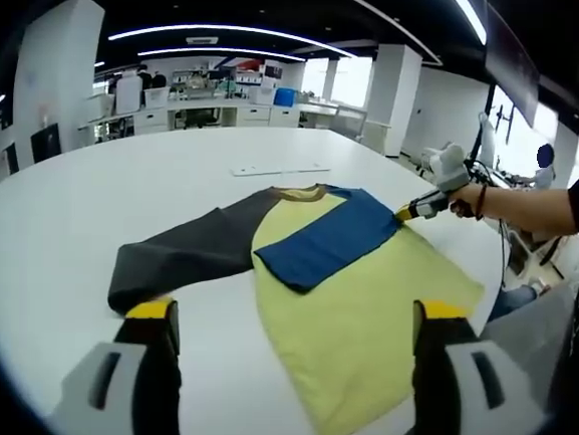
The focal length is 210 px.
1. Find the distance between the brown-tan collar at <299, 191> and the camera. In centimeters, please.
Roughly 47.5 cm.
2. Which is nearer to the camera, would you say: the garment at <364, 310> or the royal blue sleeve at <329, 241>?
the garment
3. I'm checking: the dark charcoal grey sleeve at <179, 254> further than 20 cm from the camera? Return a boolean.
True
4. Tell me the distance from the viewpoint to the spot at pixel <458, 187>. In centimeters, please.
Close to 28.8 cm.
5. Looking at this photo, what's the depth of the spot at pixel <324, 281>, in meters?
About 0.273 m from the camera.
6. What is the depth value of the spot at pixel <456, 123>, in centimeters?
The spot at pixel <456, 123> sits about 330.1 cm away.
